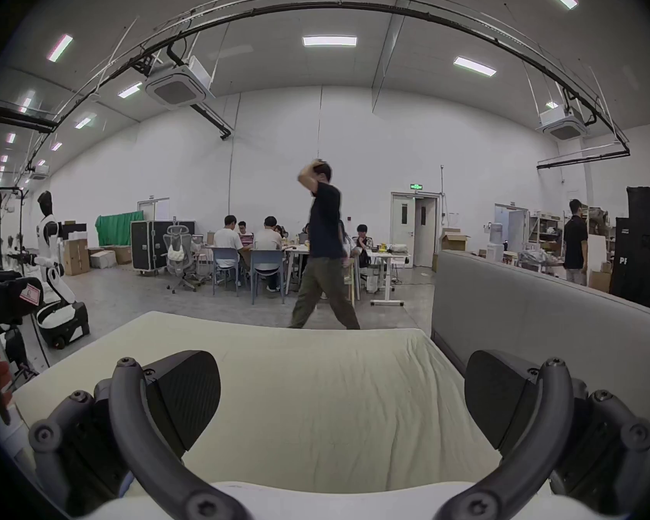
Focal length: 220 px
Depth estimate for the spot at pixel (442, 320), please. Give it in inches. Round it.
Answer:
Roughly 41 inches.
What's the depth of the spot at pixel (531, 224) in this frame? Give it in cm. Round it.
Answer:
Maybe 572 centimetres.
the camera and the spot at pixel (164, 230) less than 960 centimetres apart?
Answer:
yes
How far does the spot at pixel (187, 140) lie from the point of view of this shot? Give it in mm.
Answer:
Estimated at 5672 millimetres.
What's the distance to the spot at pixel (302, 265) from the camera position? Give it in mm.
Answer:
I'd estimate 4376 millimetres.
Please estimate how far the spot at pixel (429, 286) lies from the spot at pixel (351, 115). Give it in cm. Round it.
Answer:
Just about 511 centimetres.
